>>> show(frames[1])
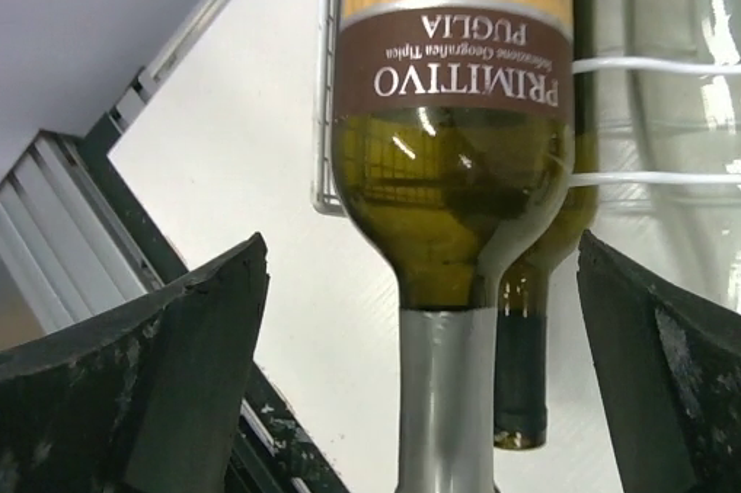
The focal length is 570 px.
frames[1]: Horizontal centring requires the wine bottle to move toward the left.
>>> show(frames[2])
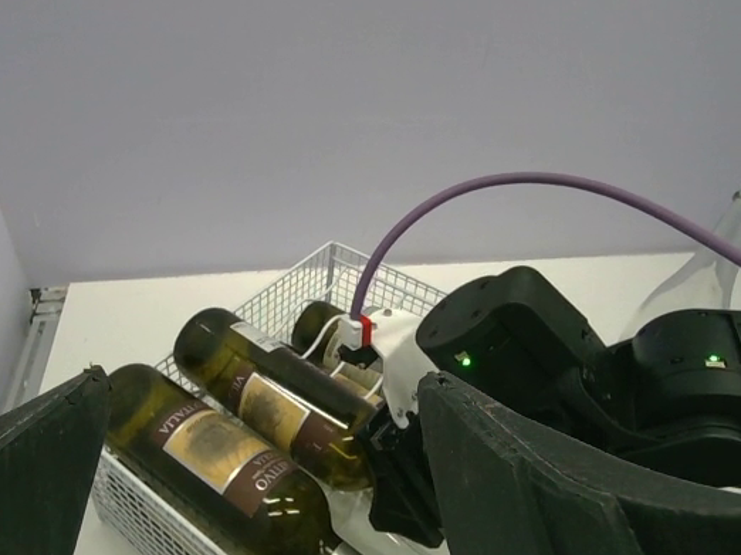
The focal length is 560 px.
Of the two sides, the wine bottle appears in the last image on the left.
